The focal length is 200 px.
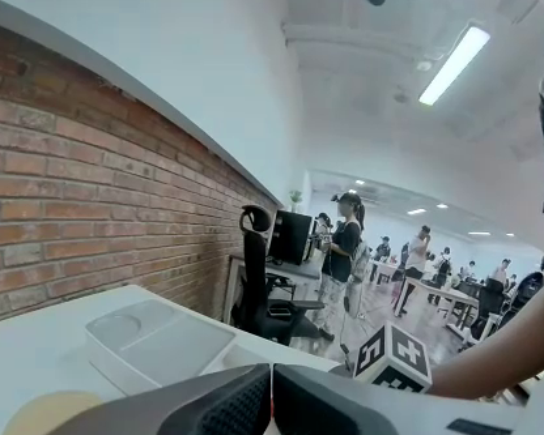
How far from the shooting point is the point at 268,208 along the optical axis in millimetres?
2725

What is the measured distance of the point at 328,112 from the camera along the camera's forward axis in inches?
124.42

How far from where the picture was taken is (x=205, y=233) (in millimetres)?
1285

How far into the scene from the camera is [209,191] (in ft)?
4.139

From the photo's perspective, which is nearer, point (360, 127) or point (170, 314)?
point (170, 314)

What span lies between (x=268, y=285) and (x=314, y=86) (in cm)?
282.7

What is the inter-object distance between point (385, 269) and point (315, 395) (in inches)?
187.32

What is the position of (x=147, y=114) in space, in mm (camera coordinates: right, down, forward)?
(-481, -432, 697)

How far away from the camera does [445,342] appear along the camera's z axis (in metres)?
2.273

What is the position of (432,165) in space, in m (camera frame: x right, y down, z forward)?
(2.609, -0.989, 2.822)

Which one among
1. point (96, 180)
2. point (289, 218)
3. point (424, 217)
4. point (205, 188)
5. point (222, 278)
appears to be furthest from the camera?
point (424, 217)

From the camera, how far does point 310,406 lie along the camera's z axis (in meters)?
0.054

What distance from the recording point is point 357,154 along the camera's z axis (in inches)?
121.46

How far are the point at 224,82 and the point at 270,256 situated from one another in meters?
1.457

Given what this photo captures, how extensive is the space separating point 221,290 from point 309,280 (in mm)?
792

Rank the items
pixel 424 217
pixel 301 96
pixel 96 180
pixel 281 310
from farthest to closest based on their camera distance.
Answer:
pixel 424 217 → pixel 301 96 → pixel 281 310 → pixel 96 180

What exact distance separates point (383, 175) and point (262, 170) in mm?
2240

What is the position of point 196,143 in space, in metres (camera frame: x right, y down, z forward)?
(-0.401, -0.418, 1.049)

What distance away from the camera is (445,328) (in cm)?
272.9

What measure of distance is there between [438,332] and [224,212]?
13.542 feet

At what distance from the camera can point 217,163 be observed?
4.245 feet

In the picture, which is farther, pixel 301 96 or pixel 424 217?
pixel 424 217

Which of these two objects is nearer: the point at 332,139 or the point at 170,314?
the point at 170,314
